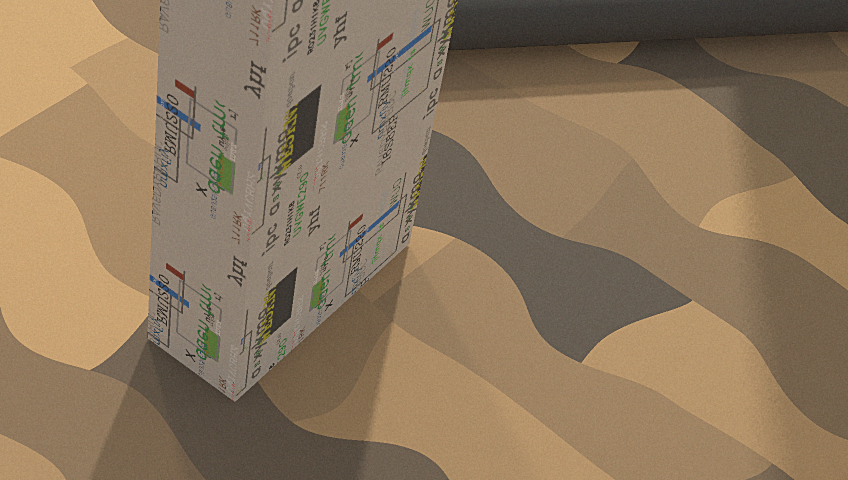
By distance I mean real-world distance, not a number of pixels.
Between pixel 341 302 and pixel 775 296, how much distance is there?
147 mm

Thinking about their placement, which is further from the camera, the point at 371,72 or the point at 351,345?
the point at 351,345

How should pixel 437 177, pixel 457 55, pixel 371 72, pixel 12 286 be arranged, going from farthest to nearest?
1. pixel 457 55
2. pixel 437 177
3. pixel 12 286
4. pixel 371 72

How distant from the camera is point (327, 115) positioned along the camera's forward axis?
1.653ft

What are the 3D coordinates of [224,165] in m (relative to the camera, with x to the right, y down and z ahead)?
(-0.053, -0.020, 0.495)

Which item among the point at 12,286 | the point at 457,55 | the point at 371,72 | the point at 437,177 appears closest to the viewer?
the point at 371,72

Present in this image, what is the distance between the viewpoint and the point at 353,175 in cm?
54.2

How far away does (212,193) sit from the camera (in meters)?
0.506

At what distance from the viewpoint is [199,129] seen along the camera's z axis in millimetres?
493

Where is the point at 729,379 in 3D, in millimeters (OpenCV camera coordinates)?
(98, 45, 596)

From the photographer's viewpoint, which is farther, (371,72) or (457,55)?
(457,55)

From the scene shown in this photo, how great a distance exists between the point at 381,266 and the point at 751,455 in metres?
0.132

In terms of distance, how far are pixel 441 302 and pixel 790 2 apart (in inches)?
7.52

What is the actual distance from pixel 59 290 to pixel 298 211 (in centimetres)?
10.2

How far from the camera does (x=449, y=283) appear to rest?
1.991 feet

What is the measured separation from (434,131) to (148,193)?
0.340 feet

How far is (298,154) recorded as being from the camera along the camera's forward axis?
1.648 feet

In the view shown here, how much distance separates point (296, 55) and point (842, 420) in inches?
9.08

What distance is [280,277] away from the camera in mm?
539

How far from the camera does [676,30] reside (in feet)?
2.246

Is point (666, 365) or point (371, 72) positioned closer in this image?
point (371, 72)

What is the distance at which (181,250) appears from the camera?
20.99 inches

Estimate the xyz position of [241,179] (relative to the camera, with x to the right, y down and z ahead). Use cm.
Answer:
(-4.8, -1.6, 49.4)
